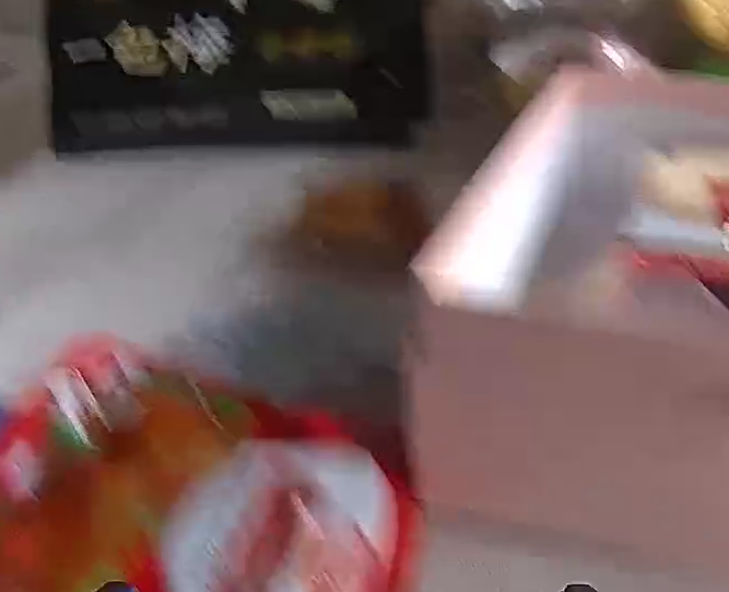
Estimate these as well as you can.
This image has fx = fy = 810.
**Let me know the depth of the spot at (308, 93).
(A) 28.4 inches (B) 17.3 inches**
B

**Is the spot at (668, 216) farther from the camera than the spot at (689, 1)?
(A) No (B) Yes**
A

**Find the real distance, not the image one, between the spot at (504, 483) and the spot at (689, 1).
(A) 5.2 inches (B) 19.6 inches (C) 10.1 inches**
C

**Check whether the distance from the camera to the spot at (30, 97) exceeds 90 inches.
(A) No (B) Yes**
A

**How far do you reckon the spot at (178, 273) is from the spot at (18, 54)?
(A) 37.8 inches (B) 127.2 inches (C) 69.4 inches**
A

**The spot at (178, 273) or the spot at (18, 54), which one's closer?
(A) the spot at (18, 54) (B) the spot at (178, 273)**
B

